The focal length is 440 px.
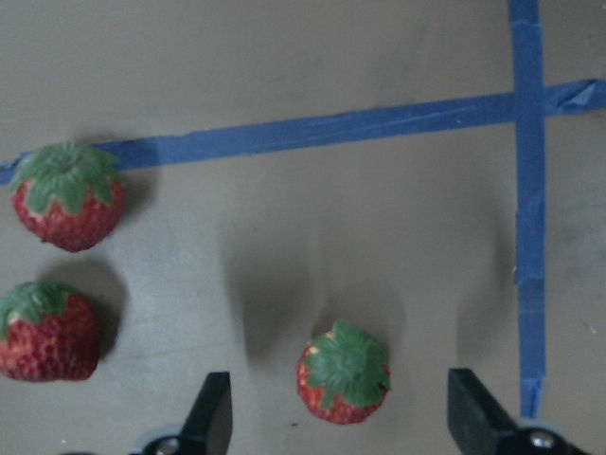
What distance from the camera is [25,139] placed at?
151mm

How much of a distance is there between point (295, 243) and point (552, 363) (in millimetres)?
109

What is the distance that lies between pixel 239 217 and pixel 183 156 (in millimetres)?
28

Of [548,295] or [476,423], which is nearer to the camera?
[476,423]

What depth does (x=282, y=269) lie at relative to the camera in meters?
0.160

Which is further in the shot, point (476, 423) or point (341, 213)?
point (341, 213)

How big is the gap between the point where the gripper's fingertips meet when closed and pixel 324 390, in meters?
0.023

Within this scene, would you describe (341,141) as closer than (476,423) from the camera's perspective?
No

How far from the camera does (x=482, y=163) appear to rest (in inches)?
6.04

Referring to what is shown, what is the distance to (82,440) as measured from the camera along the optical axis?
0.171 m

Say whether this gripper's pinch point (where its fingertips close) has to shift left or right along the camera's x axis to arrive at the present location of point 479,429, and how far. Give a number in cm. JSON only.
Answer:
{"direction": "right", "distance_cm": 3.7}

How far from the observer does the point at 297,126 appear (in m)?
0.150

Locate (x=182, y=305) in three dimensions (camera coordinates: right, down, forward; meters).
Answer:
(-0.045, 0.028, 0.161)

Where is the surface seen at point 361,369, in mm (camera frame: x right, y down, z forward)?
(18, 44, 139)

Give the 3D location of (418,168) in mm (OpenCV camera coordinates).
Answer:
(40, -21, 154)

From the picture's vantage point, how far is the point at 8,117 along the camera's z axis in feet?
0.489

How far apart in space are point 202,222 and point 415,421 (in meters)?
0.112

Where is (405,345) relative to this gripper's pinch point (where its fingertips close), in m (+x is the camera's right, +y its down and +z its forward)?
(0.026, -0.014, 0.005)

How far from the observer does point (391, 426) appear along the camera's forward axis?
0.562 ft

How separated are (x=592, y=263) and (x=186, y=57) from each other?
0.529ft

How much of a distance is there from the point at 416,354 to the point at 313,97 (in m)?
0.102

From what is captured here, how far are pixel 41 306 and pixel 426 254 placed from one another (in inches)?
5.10

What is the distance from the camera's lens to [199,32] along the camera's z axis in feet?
0.475

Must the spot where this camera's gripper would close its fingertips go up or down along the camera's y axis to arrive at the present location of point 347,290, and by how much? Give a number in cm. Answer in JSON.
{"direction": "up", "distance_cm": 3.5}

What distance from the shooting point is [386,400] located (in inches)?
6.68
